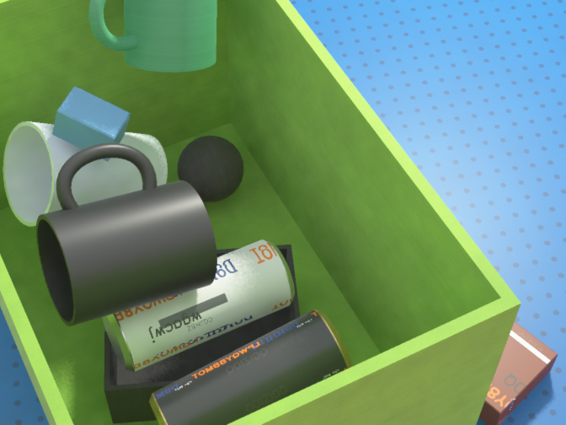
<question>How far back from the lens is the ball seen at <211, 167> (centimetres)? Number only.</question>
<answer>86.4</answer>
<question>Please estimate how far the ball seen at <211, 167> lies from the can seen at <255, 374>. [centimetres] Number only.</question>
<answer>22.6</answer>
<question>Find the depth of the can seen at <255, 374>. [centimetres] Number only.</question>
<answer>69.6</answer>
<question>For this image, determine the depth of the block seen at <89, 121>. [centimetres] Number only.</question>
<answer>74.5</answer>
